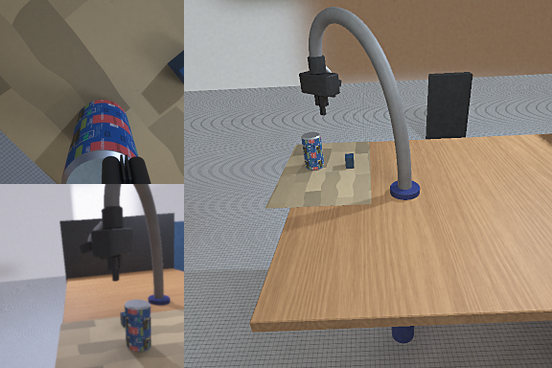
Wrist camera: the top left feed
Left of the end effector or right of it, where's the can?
left

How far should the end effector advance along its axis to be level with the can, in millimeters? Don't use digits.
seventy-one millimetres

